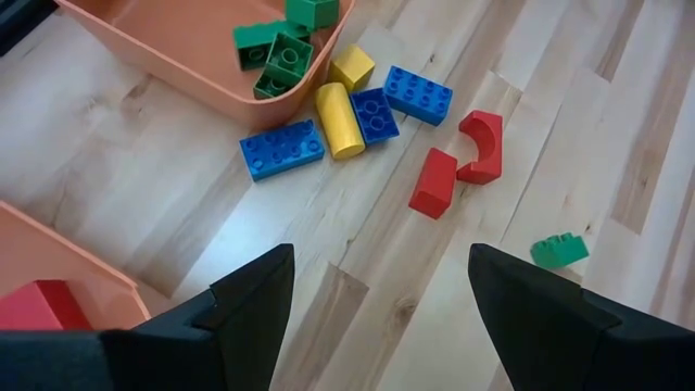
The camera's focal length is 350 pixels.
Question: I want to know how far pixel <64, 282> is from the camera. In centimeters, please. Answer in JSON.
Answer: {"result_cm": 25.2}

Question: Give an estimate of the distance between pixel <112, 102> and the red block near <45, 305>. In centimeters, please. Answer in JSON.
Answer: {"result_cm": 16.6}

Question: Does the red block near <45, 305> sit beyond the 9.4 centimeters mark from the camera? Answer in JSON.
Answer: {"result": true}

